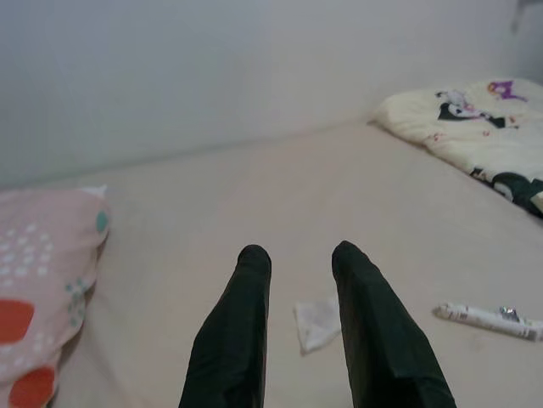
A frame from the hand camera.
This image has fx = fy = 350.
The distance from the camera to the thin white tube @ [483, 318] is 19.6 inches.
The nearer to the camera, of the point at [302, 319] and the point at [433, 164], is the point at [302, 319].
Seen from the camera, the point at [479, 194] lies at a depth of 30.4 inches.
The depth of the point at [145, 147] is 36.1 inches.
